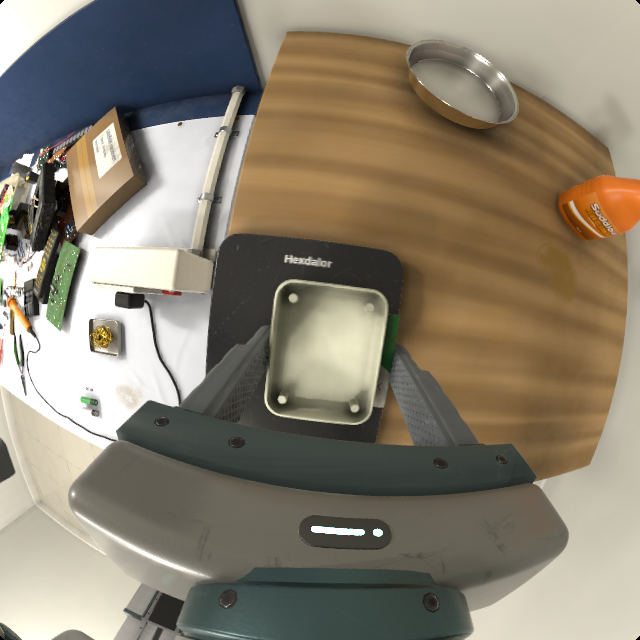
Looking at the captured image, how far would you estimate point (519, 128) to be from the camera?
23.3 cm

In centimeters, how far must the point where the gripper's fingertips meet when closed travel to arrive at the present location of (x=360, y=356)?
2.7

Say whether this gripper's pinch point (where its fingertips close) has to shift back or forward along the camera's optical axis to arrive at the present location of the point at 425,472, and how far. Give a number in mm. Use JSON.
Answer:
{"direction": "back", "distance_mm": 144}

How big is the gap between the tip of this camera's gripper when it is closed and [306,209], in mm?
136

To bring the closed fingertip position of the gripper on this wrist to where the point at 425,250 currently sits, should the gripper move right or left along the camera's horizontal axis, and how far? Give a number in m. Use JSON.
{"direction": "right", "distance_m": 0.094}

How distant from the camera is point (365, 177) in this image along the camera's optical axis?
9.52 inches

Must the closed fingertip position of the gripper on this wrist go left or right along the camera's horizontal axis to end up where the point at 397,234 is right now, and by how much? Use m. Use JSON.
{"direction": "right", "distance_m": 0.066}

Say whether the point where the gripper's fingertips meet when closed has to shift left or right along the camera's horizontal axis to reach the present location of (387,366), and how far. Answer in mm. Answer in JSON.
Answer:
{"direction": "right", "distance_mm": 40}

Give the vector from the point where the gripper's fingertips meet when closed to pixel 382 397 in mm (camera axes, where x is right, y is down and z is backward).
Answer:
(37, 34, 15)

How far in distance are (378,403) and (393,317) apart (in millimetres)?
65

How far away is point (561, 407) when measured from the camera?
0.254 metres

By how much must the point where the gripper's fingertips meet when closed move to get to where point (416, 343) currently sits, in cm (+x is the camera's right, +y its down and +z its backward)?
(8.4, 0.0, -4.4)

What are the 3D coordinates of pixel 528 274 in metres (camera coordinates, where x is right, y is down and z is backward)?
(0.241, -0.052, -0.245)

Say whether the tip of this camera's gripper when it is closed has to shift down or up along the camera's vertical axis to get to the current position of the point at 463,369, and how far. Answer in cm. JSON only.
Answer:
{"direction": "down", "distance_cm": 2.8}

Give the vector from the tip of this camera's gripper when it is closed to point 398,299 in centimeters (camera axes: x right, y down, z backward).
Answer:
(6.0, -4.1, -2.4)

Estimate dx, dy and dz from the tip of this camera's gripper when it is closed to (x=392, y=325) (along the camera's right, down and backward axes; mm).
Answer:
(43, -19, 18)

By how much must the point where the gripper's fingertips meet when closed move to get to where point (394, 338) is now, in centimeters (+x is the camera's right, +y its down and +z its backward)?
(4.4, -1.0, 1.7)

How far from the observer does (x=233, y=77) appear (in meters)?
0.321
